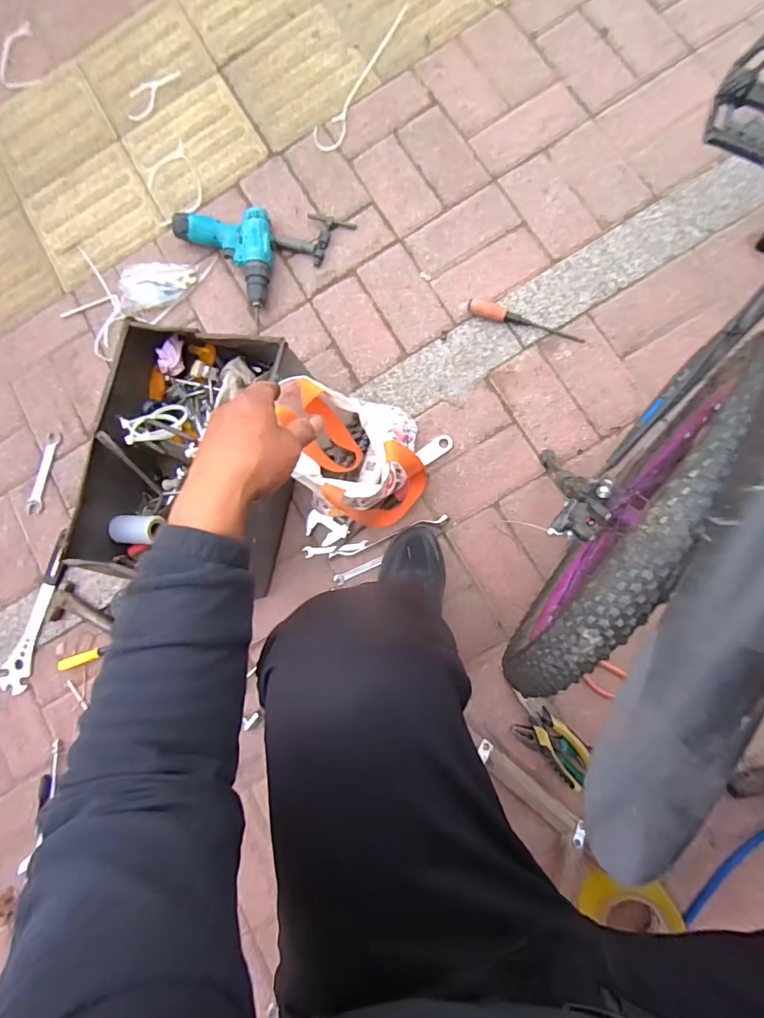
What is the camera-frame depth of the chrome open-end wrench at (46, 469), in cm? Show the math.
Opposite edges: (57, 433), (32, 514)
Physical size parallel to the image plane ≈ 16.5 cm
Apparent size = √((57 - 32)² + (514 - 433)²) = 85 px
Focal length ≈ 480 px
Depth = focal length × physical size / apparent size = 480 × 16.5 / 85 = 93.2 cm
